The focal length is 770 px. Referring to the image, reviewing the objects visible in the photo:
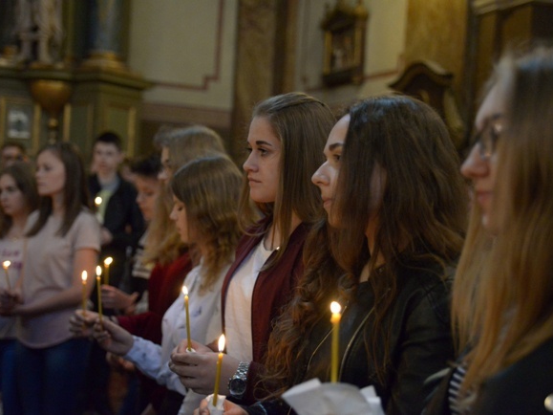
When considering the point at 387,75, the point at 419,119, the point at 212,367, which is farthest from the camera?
the point at 387,75

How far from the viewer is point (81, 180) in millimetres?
4007

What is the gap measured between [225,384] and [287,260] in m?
0.40

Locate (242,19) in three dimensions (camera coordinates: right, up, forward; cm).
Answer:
(-47, 255, 1050)

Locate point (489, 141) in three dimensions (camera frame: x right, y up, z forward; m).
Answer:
(0.34, 0.11, 1.25)

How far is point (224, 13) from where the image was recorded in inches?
413

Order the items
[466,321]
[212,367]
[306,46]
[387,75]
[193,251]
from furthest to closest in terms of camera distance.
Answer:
[306,46] > [387,75] > [193,251] > [212,367] > [466,321]

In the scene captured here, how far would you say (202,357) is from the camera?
7.03 ft

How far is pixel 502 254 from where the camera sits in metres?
1.20

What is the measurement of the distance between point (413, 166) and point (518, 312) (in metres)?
0.63

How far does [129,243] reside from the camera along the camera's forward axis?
497cm

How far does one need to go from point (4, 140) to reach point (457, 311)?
8838mm

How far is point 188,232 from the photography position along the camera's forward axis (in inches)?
116

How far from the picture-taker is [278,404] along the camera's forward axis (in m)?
1.94

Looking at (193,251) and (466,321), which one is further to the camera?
(193,251)

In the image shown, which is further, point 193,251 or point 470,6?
point 470,6

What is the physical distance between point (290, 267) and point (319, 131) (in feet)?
1.44

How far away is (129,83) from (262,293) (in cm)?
759

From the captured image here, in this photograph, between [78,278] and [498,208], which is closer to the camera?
[498,208]

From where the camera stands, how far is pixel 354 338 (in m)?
1.72

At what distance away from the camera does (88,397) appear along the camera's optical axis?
4.73m

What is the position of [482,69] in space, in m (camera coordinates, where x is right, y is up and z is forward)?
(1.79, 1.20, 6.72)

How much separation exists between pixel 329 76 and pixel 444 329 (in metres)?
8.14
